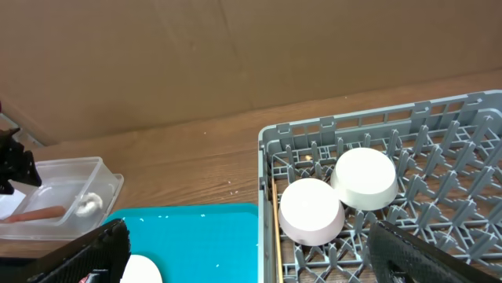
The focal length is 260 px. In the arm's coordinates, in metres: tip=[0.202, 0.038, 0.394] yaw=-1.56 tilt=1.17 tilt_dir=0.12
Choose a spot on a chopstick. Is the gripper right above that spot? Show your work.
Chopstick: at (277, 233)
Going straight down, the gripper lands: below the image
Offset right in the image ≈ -0.042 m
Offset up in the image ≈ 0.153 m
Image right, in the arm's axes = (cos(yaw), sin(yaw)) = (cos(-1.56), sin(-1.56)) = (0.011, -1.000)
Image up, in the arm's axes = (-sin(yaw), cos(yaw)) = (1.000, 0.011)
Move = offset right · image right + offset up · image up = -0.042 · (0.011, -1.000) + 0.153 · (1.000, 0.011) = (0.153, 0.044) m
Goal = tip + move = (0.202, 0.038) + (0.153, 0.044) = (0.355, 0.082) m
Distance to move = √(0.153² + 0.044²) = 0.159 m
Lined up (within 0.02 m)? 0.159 ≥ 0.02, so no
